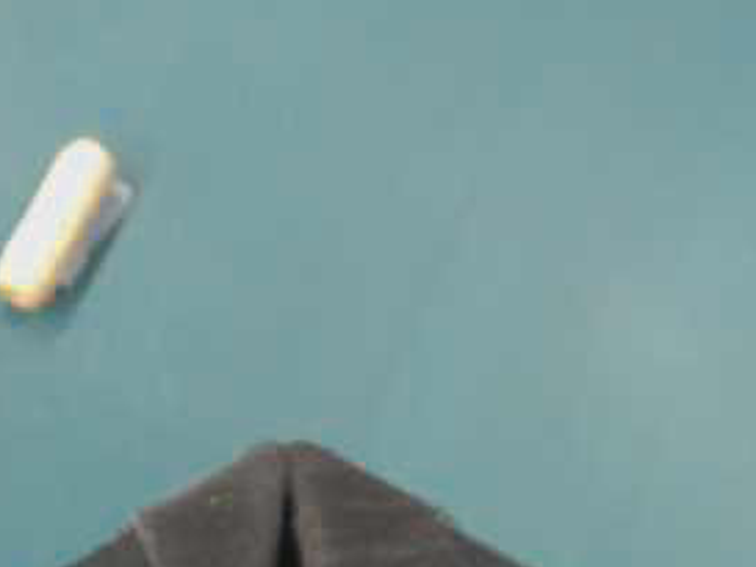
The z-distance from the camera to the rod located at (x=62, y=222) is 23 cm.
